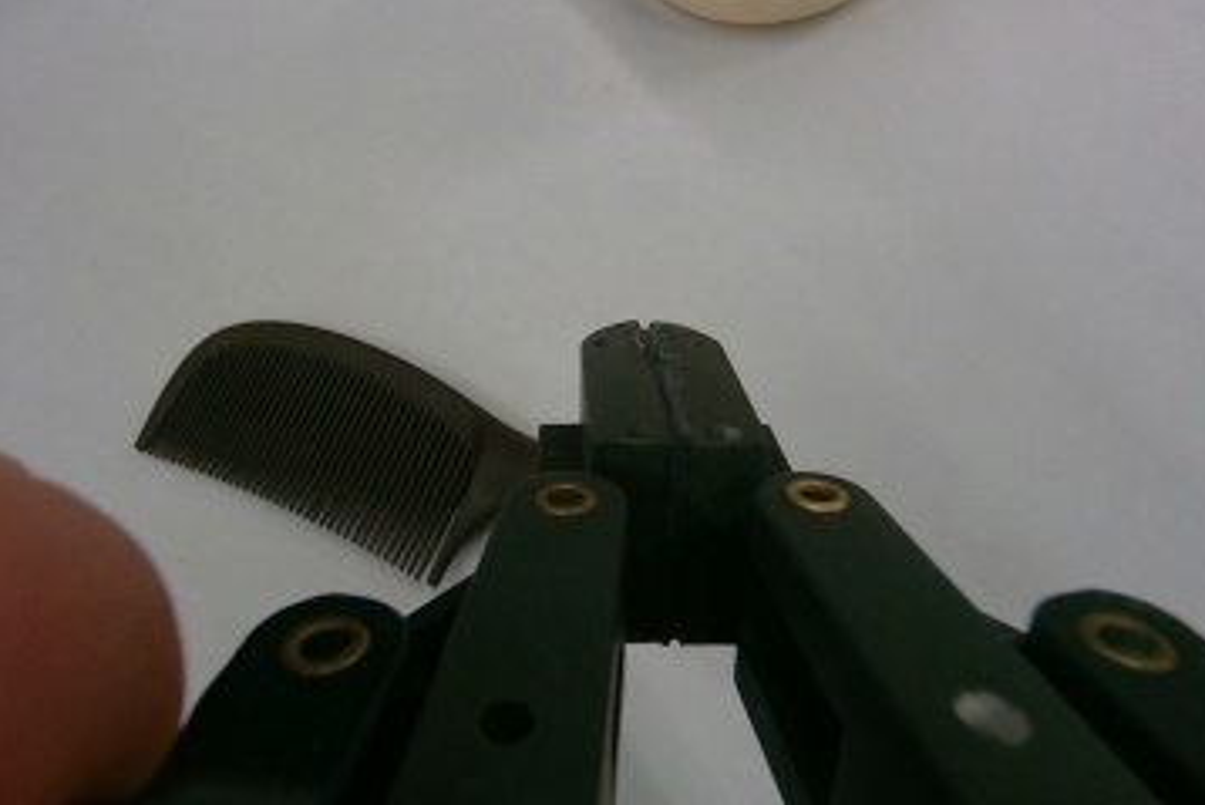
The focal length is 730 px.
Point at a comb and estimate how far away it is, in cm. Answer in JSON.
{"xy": [294, 412], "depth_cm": 20.9}
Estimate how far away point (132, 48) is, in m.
0.28
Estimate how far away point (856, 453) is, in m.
0.19
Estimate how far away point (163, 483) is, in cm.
20.9
